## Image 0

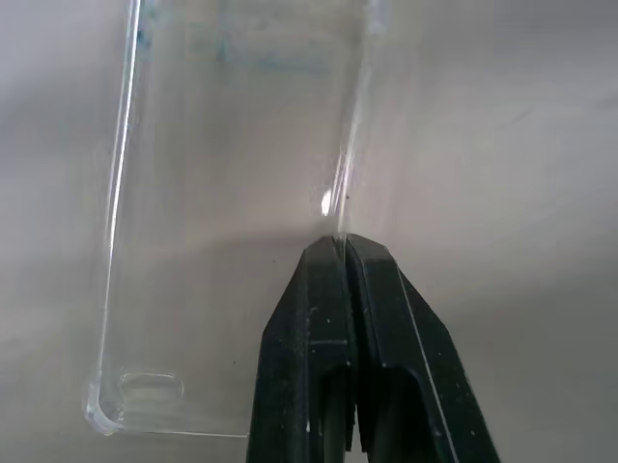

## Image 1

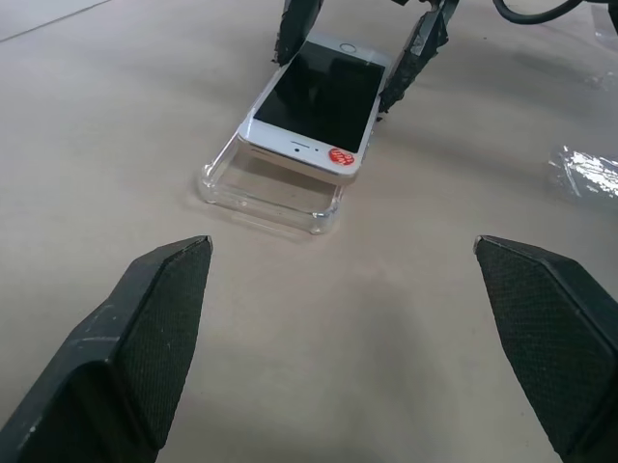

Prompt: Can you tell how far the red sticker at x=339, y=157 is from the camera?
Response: The depth is 16.1 cm.

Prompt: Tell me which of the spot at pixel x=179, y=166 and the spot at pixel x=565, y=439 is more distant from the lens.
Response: Probably the spot at pixel x=179, y=166.

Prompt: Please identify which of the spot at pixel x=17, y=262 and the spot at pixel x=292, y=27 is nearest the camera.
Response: The spot at pixel x=17, y=262, it seems.

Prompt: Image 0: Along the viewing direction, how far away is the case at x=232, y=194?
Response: Depth: 10.3 cm.

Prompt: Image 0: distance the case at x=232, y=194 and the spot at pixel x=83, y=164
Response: Around 4.2 cm.

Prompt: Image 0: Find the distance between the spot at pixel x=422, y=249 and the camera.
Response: Its depth is about 9.9 cm.

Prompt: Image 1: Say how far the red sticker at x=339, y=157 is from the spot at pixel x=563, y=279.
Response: Close to 10.6 cm.

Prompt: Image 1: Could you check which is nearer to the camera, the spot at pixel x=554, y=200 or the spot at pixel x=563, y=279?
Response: Pretty sure it's the spot at pixel x=563, y=279.

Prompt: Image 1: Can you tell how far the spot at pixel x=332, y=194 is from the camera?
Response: It's 16.4 cm away.

